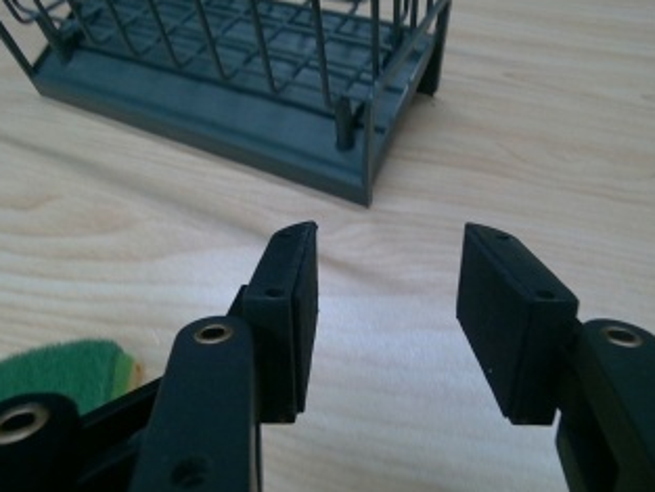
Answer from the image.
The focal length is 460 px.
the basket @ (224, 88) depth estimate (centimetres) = 24
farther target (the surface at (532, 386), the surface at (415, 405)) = surface at (415, 405)
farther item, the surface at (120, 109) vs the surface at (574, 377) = surface at (120, 109)
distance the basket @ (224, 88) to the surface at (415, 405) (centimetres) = 18
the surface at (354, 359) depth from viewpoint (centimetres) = 17
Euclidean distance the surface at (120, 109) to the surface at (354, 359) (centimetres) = 19
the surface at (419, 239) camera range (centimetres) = 20
